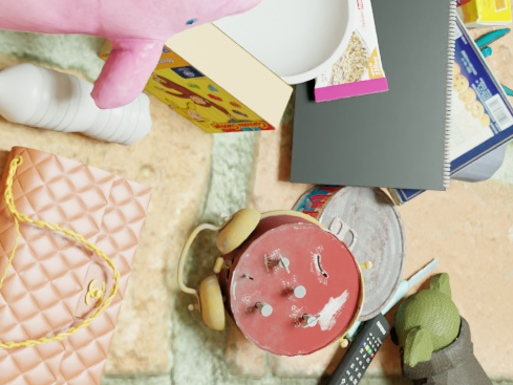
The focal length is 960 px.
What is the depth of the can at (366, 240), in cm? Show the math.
Edges: (309, 188), (382, 312)
True size across the line of sight: about 13.8 cm
Size in the image = sqrt((382 - 309)^2 + (312 - 188)^2) = 144 px
Distance = focal length * true size / size in the image = 960 * 13.8 / 144 = 92.0 cm
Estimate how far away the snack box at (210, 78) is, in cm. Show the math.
Edges: (164, 46), (278, 125)
True size across the line of sight: about 11.3 cm
Size in the image = sqrt((278 - 164)^2 + (125 - 46)^2) = 139 px
Distance = focal length * true size / size in the image = 960 * 11.3 / 139 = 78.0 cm
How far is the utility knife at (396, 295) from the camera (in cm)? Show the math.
Edges: (344, 341), (437, 258)
True size across the line of sight: about 12.9 cm
Size in the image = sqrt((437 - 344)^2 + (341 - 258)^2) = 125 px
Distance = focal length * true size / size in the image = 960 * 12.9 / 125 = 99.1 cm
